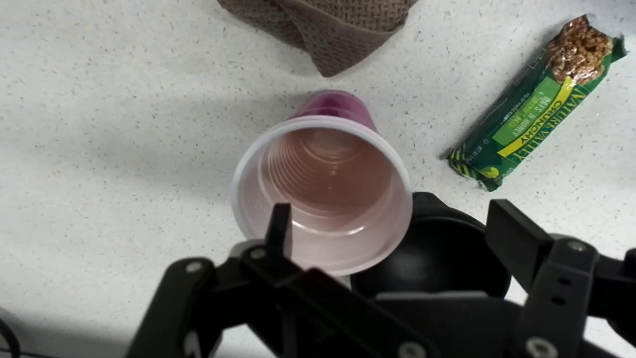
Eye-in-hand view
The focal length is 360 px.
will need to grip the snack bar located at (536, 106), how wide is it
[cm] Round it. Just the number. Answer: 4
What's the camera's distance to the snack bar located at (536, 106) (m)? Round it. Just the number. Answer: 0.25
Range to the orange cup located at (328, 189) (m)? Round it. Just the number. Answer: 0.24
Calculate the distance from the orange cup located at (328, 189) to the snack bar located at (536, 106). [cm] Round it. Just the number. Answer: 16
